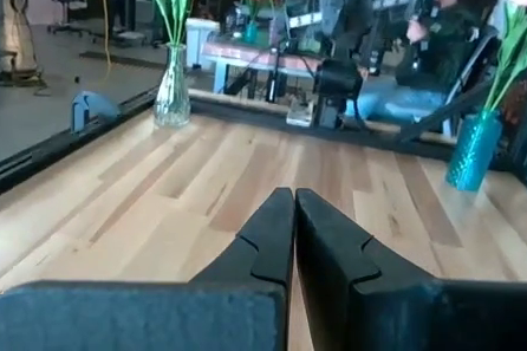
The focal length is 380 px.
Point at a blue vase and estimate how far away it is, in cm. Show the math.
Pixel: (480, 131)
Edge pixels: (461, 190), (487, 111)
Apparent size = √((487 − 461)² + (190 − 111)²) = 83 px
Real size ≈ 13.5 cm
Depth = focal length × real size ÷ apparent size = 380 × 13.5 ÷ 83 = 61.8 cm
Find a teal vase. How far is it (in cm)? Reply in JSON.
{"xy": [252, 30], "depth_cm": 221.1}
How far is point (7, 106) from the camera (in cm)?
308.8
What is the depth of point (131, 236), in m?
0.398
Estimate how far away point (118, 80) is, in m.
4.209
